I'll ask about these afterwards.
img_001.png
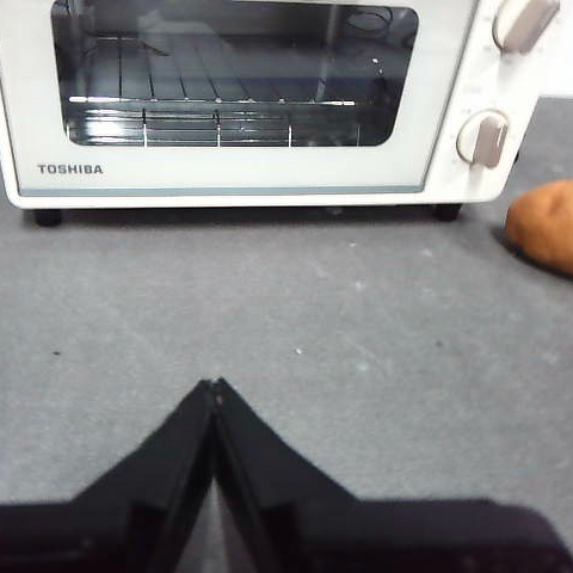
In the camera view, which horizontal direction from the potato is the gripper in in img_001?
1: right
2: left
2
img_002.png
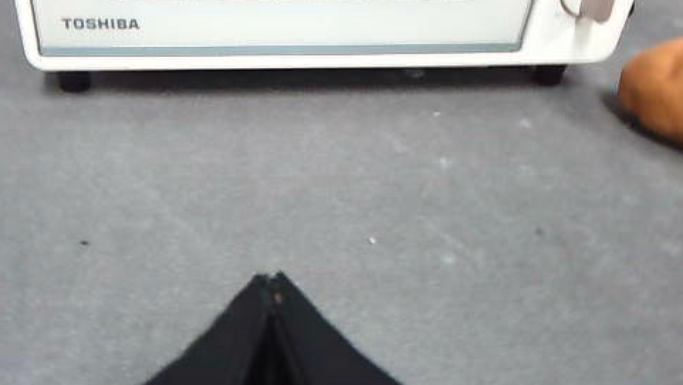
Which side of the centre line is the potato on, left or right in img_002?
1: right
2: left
1
